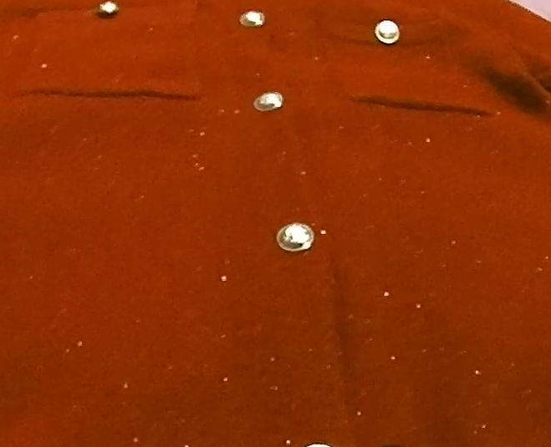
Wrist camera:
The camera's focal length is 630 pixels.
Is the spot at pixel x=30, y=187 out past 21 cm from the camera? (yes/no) Yes.
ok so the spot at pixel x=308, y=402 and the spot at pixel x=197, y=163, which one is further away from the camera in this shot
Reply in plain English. I think the spot at pixel x=197, y=163.
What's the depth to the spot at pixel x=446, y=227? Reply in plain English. Approximately 33.9 cm.
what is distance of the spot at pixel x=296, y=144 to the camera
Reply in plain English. The camera is 35.9 cm from the spot at pixel x=296, y=144.
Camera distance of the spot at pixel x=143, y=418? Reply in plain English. The depth is 24.0 cm.
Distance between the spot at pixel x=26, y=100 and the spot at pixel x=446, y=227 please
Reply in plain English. Just about 25.3 cm.
